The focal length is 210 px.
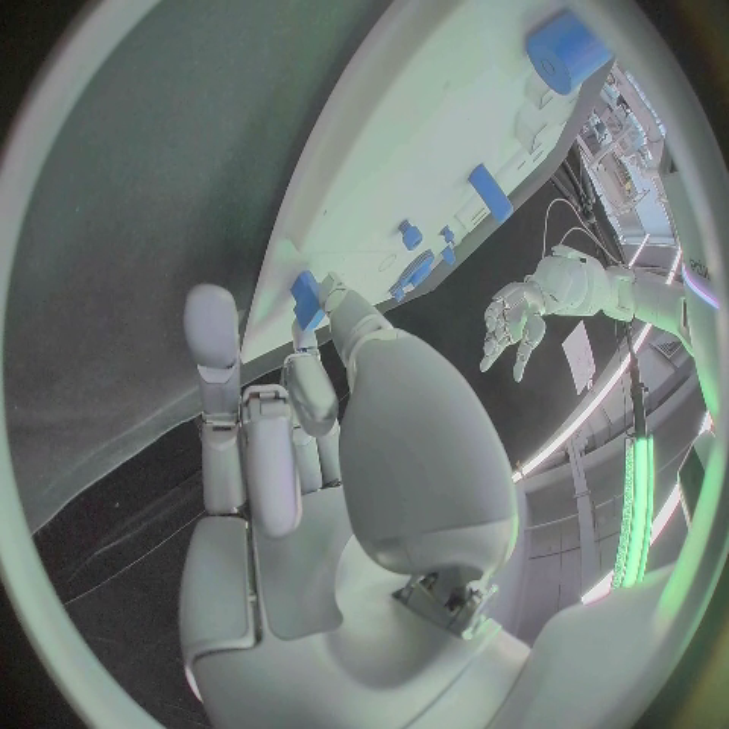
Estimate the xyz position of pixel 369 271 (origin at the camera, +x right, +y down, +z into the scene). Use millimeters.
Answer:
(12, -75, 197)

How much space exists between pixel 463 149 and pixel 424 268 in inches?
7.43

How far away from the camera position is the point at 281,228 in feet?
0.275

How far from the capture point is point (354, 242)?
108mm

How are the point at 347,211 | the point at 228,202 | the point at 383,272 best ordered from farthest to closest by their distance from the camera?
1. the point at 383,272
2. the point at 347,211
3. the point at 228,202

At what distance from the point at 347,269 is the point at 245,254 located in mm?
89

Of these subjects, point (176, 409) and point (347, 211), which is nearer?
point (347, 211)

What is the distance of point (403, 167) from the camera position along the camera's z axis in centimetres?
7.6

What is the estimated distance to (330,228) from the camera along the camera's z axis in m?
0.085

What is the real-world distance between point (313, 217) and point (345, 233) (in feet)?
0.082

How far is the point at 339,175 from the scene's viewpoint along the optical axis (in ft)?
0.204

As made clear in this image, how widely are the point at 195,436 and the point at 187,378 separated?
0.566 metres

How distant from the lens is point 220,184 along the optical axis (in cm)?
5.1

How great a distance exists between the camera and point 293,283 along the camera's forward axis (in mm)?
127

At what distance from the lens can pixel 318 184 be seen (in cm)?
6.6

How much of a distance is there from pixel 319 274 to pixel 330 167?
0.079m

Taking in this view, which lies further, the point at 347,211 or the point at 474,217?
the point at 474,217

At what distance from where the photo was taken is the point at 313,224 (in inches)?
2.98

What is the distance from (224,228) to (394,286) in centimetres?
26.6

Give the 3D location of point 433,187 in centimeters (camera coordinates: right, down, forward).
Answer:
(4.8, -9.0, 10.7)

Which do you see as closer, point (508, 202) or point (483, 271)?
point (508, 202)

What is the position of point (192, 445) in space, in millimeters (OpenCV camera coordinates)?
(-524, 207, 503)

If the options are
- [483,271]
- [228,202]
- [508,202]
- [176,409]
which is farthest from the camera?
[483,271]
